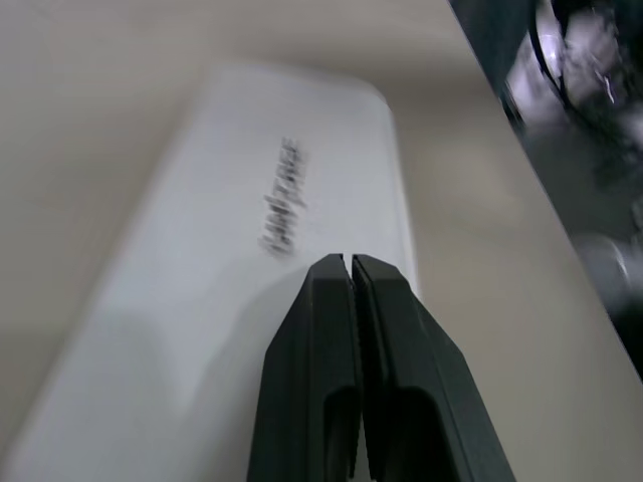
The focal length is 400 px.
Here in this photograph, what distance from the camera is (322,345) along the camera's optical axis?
6.3 cm

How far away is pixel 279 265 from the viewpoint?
10.8 cm

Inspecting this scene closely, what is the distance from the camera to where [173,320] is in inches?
3.75

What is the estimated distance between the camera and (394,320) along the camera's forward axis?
0.225 ft

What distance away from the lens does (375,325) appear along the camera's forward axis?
6.8 cm

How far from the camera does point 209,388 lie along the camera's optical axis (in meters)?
0.09

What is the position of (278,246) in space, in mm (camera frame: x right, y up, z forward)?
(-12, -2, 112)

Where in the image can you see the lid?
(251,200)

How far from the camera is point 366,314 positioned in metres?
0.07

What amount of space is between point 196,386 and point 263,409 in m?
0.04

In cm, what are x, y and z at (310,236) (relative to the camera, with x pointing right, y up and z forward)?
(-0.3, 0.1, 11.5)

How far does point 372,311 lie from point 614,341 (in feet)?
0.50

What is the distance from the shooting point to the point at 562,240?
20.1cm
